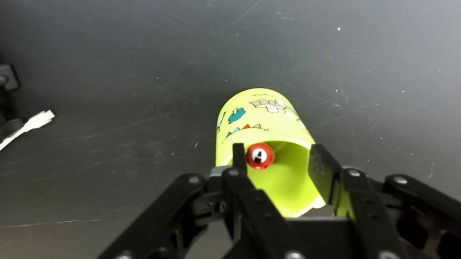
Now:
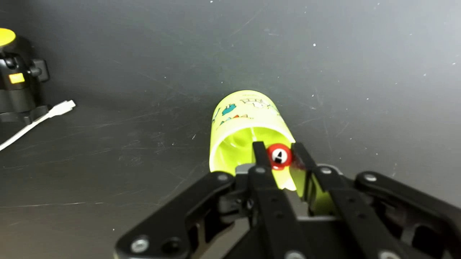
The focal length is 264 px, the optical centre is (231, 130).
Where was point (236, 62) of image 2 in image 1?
[243, 54]
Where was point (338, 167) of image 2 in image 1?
[365, 169]
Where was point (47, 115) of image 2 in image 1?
[23, 129]
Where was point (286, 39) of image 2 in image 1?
[304, 23]
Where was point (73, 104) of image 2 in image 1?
[52, 115]
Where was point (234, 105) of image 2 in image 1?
[242, 110]
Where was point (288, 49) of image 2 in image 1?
[306, 36]
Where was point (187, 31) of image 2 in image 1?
[180, 20]
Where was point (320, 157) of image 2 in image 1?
[345, 159]
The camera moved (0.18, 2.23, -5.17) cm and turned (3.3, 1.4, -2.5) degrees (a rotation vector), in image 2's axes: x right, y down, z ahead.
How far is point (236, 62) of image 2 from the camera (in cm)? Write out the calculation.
Same point in image 1: (243, 54)
Lens distortion: small
Corrected for the turn = (243, 54) rotated by (-3.3, -1.4, 2.5) degrees = (239, 71)
Disparity in y = 71 - 62 = 9 px, too small to triangulate
Estimated depth ~ 30.0 cm
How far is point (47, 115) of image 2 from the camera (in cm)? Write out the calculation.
Same point in image 1: (23, 129)
Lens distortion: small
Corrected for the turn = (23, 129) rotated by (-3.3, -1.4, 2.5) degrees = (12, 135)
Disparity in x = 12 - 47 = -35 px
Pixels from centre = 12 - 231 = -219 px
Depth = (focal length * move right - pixels from centre * move ahead) / disparity = (264 * 0.18 - (-219) * (-5.17)) / (-35) = (47.52 - 1132.23) / (-35) = -1084.71 / (-35) = 31.0 cm
